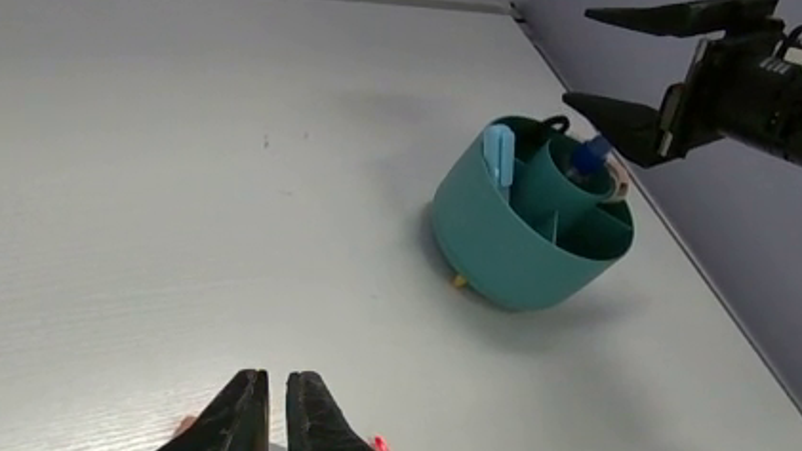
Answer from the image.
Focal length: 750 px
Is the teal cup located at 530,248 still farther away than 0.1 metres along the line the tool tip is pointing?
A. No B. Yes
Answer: B.
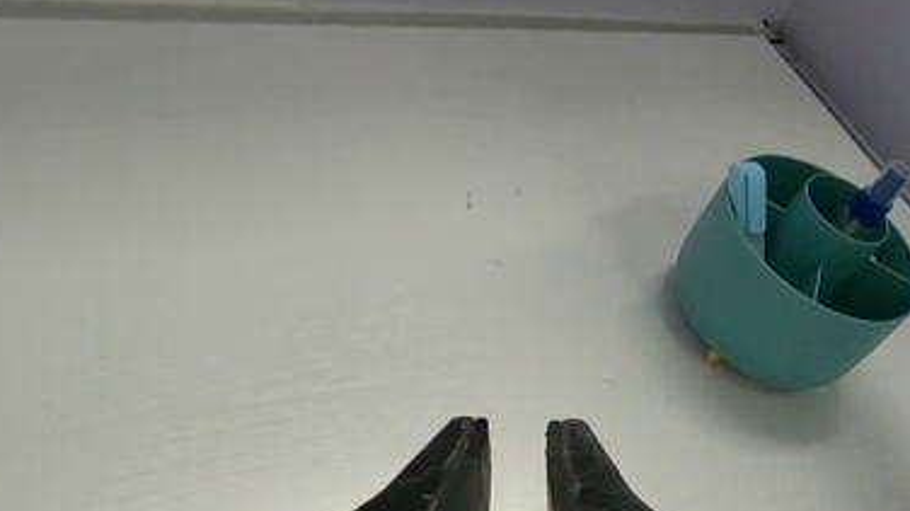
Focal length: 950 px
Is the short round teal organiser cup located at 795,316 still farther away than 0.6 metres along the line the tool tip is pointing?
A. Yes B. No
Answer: B.
